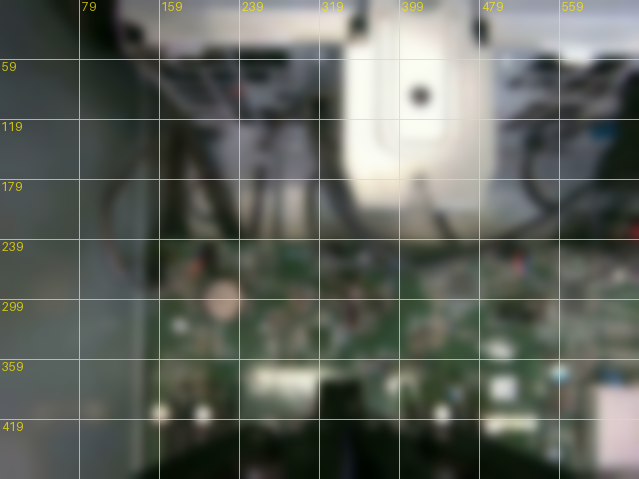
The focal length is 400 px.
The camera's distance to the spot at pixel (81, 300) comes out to 0.15 m.
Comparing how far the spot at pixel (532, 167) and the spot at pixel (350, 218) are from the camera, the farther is the spot at pixel (532, 167).
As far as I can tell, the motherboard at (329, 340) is 0.20 m from the camera.
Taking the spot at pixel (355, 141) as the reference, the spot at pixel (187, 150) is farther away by 0.10 m.
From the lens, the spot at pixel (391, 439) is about 0.10 m away.
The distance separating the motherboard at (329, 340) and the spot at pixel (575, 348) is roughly 0.13 m.
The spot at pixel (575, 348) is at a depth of 0.20 m.
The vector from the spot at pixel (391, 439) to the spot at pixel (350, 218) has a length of 0.07 m.
